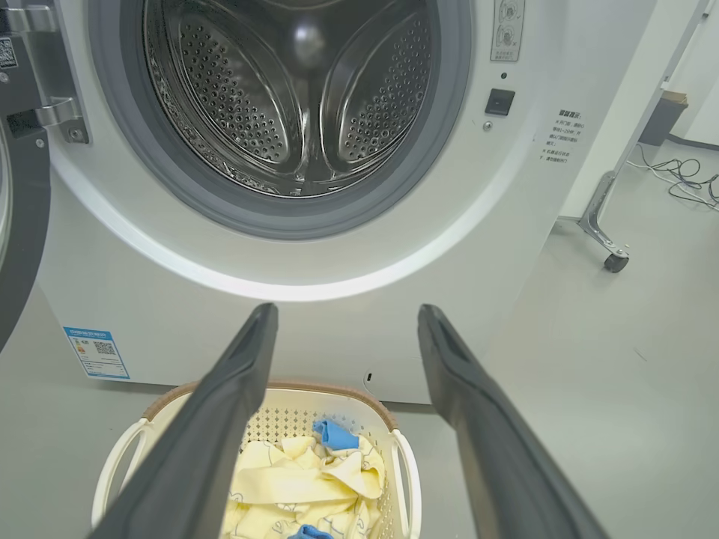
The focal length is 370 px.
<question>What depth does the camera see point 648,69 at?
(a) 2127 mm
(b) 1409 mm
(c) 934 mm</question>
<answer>(c) 934 mm</answer>
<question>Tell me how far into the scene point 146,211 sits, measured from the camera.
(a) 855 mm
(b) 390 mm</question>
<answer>(b) 390 mm</answer>
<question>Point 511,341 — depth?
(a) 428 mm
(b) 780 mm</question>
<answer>(b) 780 mm</answer>
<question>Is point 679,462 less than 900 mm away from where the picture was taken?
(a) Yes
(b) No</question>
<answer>(a) Yes</answer>
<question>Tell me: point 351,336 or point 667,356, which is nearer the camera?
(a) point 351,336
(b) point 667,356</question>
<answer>(a) point 351,336</answer>
